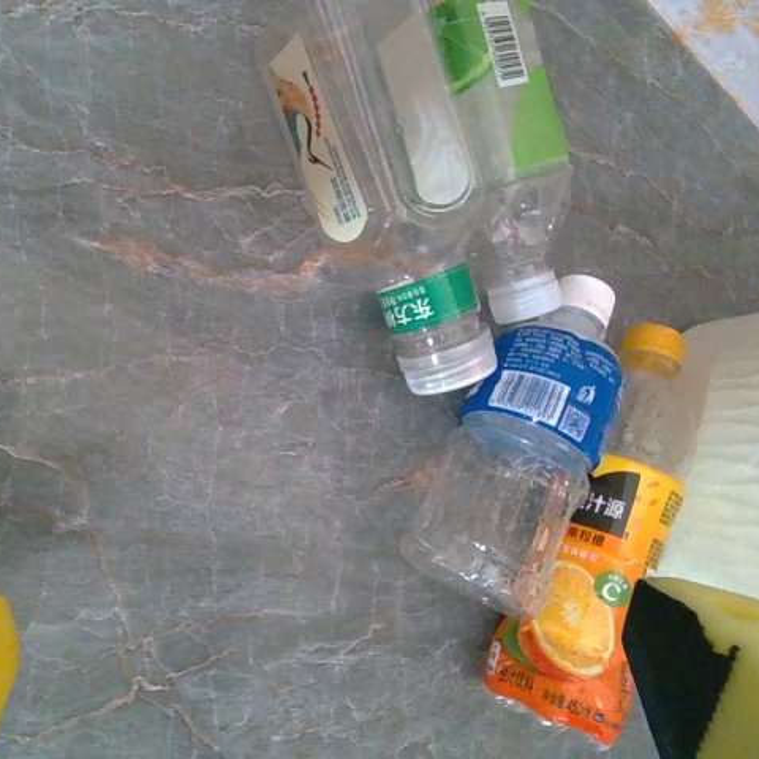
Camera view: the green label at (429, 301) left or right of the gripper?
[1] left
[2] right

2

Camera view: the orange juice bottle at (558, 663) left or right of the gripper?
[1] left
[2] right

2

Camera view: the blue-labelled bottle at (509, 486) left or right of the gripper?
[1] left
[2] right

2

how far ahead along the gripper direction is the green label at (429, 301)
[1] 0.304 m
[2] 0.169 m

2

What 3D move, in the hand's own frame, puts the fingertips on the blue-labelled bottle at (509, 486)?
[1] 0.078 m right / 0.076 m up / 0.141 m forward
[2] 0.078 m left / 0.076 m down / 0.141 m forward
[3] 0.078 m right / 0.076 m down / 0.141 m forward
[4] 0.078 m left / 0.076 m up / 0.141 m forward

3

